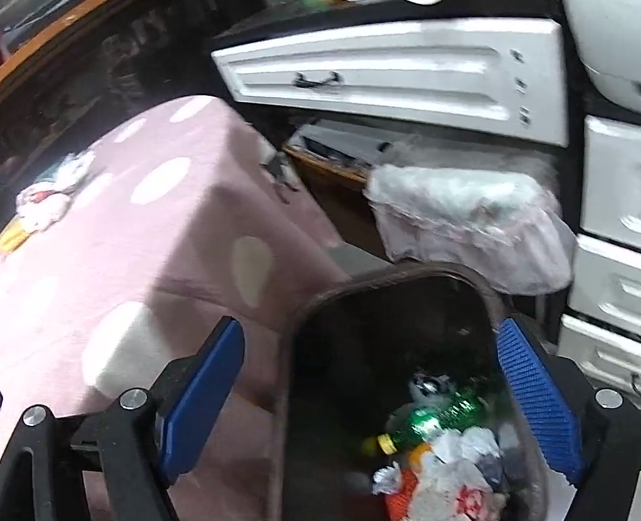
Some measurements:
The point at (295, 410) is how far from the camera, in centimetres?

Approximately 33.8 centimetres.

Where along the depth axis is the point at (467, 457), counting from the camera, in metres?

Approximately 0.434 metres.

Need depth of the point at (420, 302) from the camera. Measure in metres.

Approximately 0.395 metres.

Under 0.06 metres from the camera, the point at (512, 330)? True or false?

False.

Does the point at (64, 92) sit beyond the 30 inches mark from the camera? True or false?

True.

